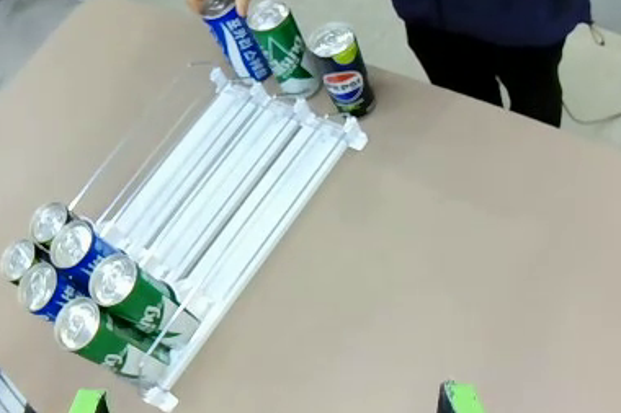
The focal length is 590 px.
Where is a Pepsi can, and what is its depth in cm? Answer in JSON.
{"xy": [337, 57], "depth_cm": 61.1}
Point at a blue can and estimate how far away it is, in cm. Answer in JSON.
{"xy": [46, 288], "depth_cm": 54.3}
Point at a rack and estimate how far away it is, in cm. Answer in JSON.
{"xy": [209, 204], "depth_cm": 70.0}
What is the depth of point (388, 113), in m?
0.685
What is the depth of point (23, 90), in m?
0.996
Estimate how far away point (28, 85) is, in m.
0.999
